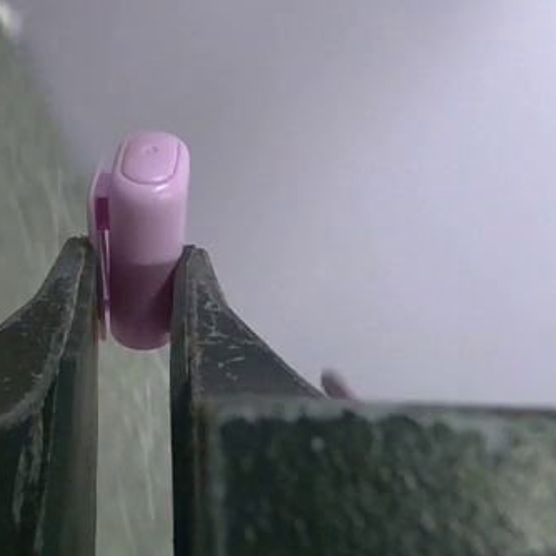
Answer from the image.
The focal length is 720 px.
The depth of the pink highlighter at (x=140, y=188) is 12.5 centimeters.
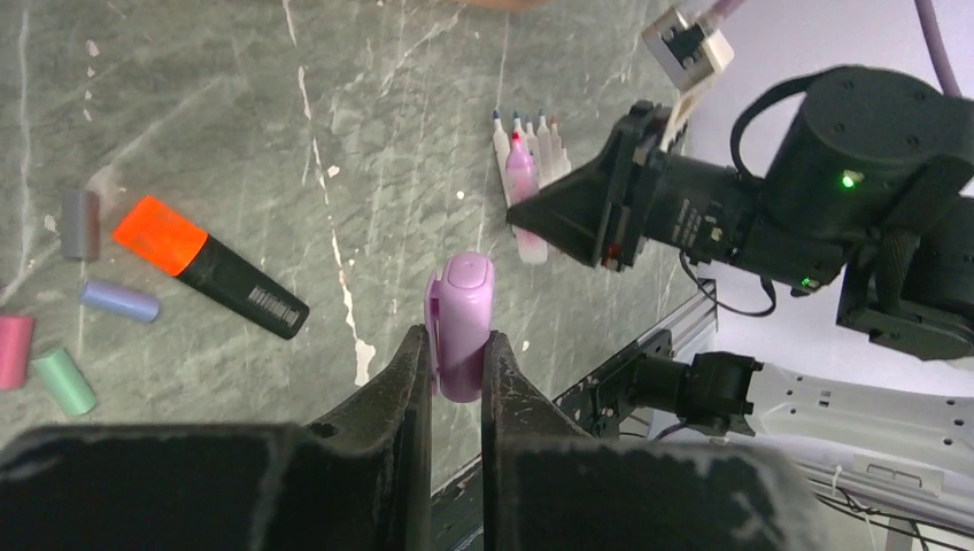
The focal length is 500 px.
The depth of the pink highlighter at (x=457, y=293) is 12.4 centimeters.
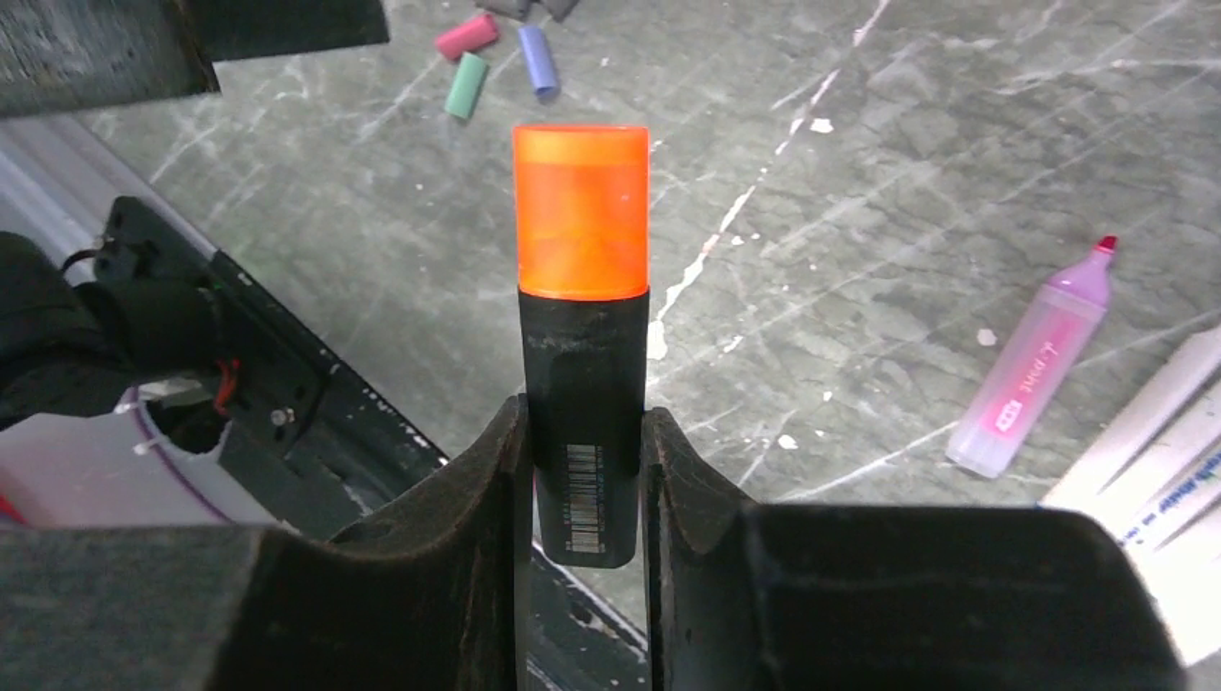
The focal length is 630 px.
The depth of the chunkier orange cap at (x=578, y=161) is 11.4 centimeters.
